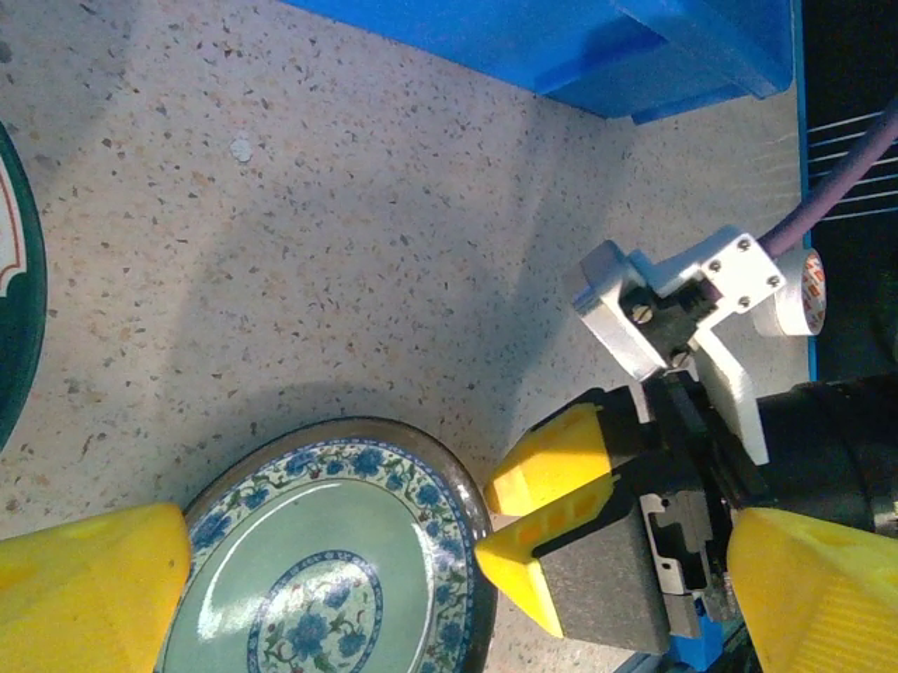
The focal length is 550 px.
Would a gripper entering from the left border of the photo reach the green-rimmed plate @ (23, 265) sooner than one entering from the right border?
yes
Viewed in portrait after an anticlockwise quarter-turn, does the rectangular bright blue plastic bin @ (640, 59) lie toward the top or bottom?
top
